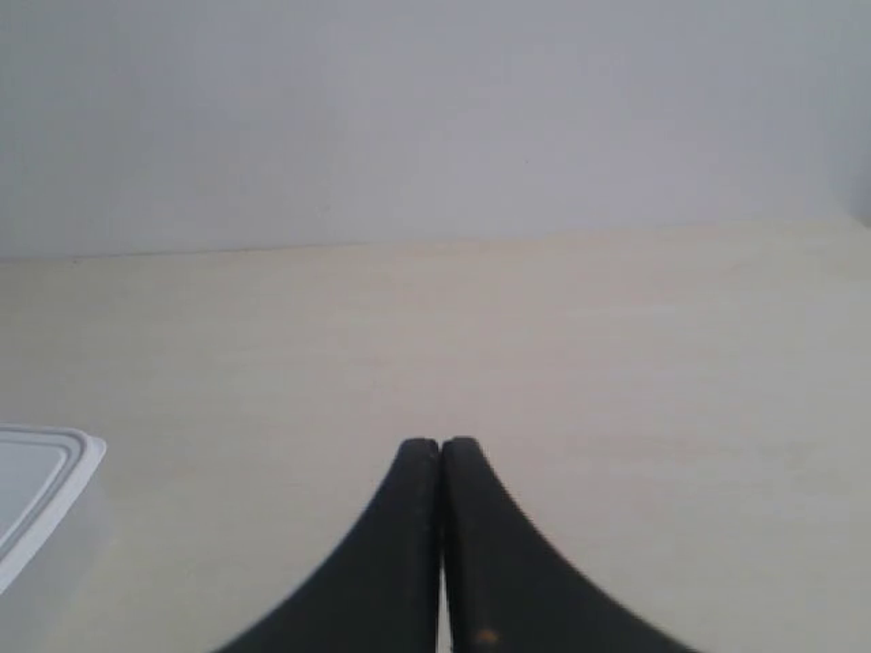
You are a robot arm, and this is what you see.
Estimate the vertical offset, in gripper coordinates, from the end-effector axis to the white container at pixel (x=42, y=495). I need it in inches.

The up/down move of the end effector in its own frame that lines it up with the white container at pixel (x=42, y=495) is 5.0 inches down.

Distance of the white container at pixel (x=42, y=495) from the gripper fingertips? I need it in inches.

The fingertips are 11.3 inches from the white container at pixel (x=42, y=495).

